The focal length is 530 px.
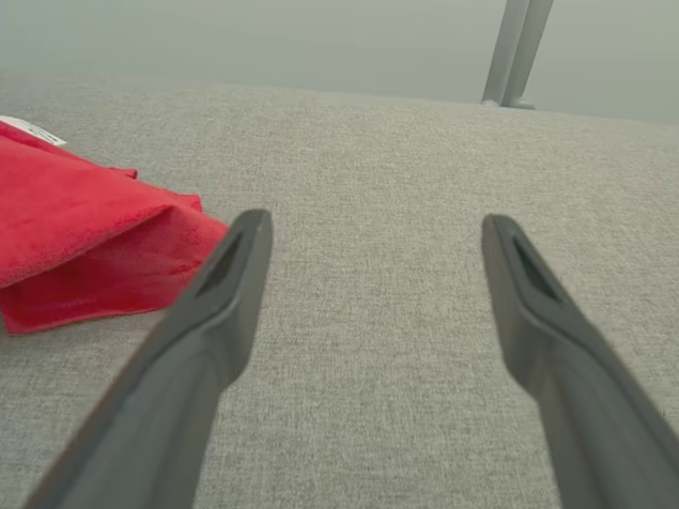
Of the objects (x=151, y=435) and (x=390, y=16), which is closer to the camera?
(x=151, y=435)

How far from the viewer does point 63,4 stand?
0.62m

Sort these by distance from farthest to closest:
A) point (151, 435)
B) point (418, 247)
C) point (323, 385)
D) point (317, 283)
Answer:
point (418, 247), point (317, 283), point (323, 385), point (151, 435)

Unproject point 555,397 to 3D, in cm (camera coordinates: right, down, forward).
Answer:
(3.0, 1.9, 7.2)

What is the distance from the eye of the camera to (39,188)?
0.574 ft

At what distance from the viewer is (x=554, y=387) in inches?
2.84

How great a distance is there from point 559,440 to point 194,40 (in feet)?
2.25

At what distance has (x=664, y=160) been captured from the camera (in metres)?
0.35

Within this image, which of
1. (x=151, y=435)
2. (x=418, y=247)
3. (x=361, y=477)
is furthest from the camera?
(x=418, y=247)

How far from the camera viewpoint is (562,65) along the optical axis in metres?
0.69

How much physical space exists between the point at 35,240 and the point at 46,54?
0.62 meters

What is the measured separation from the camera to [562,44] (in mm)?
672

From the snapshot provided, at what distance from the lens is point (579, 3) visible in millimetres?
635

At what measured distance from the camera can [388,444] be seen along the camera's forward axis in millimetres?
180

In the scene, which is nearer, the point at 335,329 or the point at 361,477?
the point at 361,477

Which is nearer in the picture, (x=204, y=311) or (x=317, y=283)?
(x=204, y=311)

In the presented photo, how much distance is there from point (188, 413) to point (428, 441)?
128 mm

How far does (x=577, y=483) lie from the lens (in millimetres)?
66

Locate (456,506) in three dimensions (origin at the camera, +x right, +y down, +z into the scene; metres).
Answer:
(0.036, 0.078, 0.169)

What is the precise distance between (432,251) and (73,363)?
156mm

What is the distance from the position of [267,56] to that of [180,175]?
445 millimetres

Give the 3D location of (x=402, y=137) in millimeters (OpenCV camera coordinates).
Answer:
(42, -78, 340)

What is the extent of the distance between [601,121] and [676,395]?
0.919 ft
